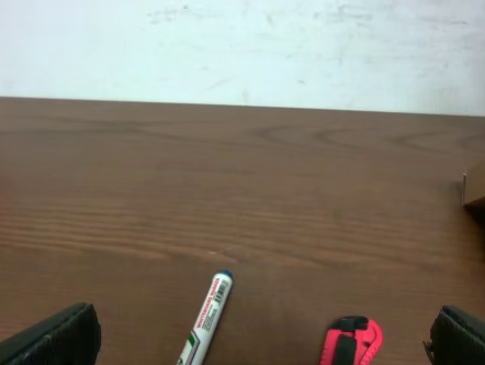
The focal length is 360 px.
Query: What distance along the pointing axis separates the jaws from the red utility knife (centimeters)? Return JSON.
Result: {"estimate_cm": 10.7}
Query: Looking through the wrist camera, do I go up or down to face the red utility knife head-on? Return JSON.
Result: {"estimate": "down"}
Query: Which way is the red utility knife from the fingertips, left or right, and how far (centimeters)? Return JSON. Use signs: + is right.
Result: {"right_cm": 6.5}
